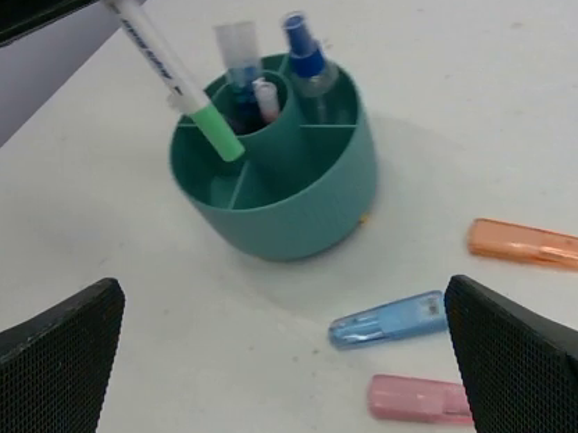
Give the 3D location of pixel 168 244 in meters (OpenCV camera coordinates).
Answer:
(-0.107, 0.025, 0.488)

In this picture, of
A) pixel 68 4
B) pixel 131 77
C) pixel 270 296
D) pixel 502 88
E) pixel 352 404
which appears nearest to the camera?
pixel 68 4

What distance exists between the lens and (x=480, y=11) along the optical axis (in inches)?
20.58

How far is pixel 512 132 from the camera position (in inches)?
17.27

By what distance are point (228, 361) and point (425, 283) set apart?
6.16 inches

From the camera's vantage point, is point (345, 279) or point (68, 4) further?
point (345, 279)

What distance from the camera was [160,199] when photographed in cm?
52.1

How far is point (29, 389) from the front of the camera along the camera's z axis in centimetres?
9.6

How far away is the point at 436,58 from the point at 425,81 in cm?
2.9

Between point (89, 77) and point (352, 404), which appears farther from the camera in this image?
point (89, 77)

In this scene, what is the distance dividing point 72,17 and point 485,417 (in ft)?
2.39

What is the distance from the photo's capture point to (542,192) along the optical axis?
1.323 feet

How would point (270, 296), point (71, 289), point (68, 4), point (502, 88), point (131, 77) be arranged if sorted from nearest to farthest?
point (68, 4) < point (270, 296) < point (502, 88) < point (71, 289) < point (131, 77)

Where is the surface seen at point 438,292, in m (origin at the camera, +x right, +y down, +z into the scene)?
(0.103, 0.052, 0.376)

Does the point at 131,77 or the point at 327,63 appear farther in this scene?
the point at 131,77

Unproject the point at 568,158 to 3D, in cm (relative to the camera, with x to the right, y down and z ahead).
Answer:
(21.2, -4.4, 41.0)

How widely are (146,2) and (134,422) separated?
549 millimetres

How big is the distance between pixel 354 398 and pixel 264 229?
0.423 ft

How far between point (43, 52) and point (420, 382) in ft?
2.01

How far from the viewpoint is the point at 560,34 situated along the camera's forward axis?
0.48 metres

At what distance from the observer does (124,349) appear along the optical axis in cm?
44.4

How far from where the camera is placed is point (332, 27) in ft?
1.90

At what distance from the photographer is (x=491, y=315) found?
0.12 m
